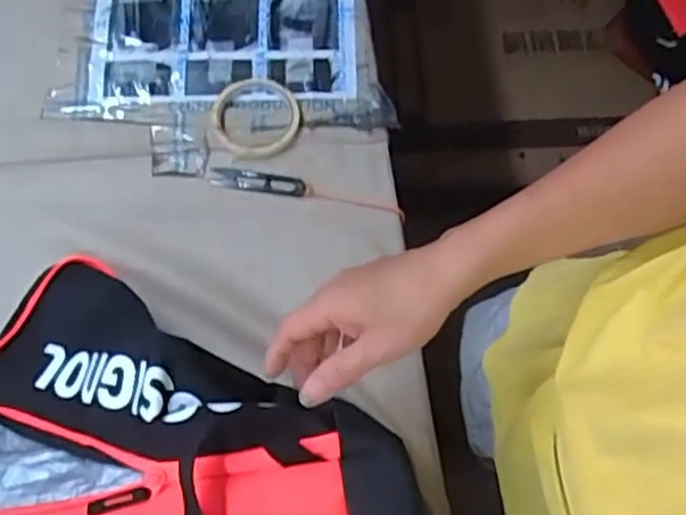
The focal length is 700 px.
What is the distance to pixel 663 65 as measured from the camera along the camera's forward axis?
1413 mm

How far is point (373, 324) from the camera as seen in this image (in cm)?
46.2

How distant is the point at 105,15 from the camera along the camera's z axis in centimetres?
79.2

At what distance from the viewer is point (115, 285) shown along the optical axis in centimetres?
63.3

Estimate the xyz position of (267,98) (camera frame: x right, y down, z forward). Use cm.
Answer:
(-8.1, -17.0, 75.0)

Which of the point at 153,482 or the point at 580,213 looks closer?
the point at 580,213

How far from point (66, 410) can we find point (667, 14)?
4.858ft

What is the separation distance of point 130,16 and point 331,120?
10.69 inches

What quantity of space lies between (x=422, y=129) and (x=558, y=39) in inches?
16.28

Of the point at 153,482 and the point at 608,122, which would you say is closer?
the point at 153,482

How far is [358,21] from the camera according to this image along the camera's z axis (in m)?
0.78

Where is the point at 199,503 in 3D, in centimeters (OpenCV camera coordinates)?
(-10.3, 17.6, 50.1)

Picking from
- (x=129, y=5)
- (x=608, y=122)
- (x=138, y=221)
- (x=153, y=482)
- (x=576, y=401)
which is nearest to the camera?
(x=576, y=401)

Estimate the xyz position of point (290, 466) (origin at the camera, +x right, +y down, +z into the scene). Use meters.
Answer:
(-0.037, 0.148, 0.497)

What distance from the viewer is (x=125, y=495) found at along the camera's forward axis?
19.93 inches

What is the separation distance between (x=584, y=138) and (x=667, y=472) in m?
1.18

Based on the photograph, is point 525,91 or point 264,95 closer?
point 264,95

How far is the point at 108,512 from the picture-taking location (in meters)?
0.51

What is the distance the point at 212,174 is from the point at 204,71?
0.12 metres

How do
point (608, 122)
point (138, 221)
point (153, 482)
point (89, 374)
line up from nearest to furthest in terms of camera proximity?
point (153, 482) → point (89, 374) → point (138, 221) → point (608, 122)

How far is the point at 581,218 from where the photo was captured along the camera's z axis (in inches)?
18.15

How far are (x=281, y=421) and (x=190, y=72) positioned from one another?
1.400ft

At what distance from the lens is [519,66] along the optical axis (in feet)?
5.06
